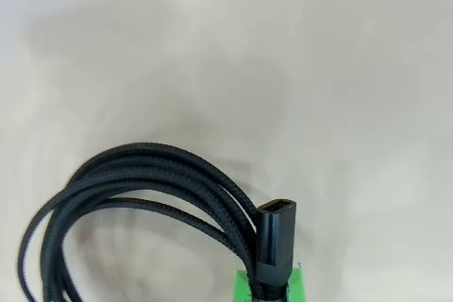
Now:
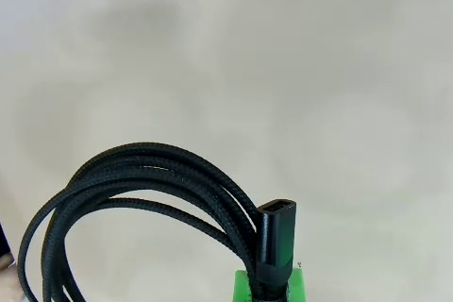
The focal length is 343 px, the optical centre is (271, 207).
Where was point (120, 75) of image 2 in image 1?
[31, 114]
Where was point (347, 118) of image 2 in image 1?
[384, 212]
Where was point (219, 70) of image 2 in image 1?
[187, 120]
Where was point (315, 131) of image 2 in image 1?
[334, 230]
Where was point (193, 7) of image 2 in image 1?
[154, 7]
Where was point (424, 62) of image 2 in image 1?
out of view
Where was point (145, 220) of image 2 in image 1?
out of view
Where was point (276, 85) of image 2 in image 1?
[280, 154]
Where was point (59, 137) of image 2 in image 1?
out of view
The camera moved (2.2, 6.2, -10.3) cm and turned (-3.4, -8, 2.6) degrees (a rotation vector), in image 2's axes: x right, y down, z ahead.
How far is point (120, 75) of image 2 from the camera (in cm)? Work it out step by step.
In image 1: (31, 114)
Lens distortion: too large to triangulate
Depth ≈ 26.8 cm
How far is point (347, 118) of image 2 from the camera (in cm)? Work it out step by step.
In image 1: (384, 212)
Lens distortion: small
Without the rotation = (384, 212) rotated by (3.4, 8, -2.6) degrees = (440, 185)
Parallax in x = 440 - 347 = 93 px
Pixels from centre = 440 - 271 = 169 px
Depth = (focal length × move right - pixels from centre × move ahead) / parallax = (343 × 2.2 - 169 × (-10.3)) / 93 = (754.6 - (-1740.7)) / 93 = 2495.3 / 93 = 26.8 cm
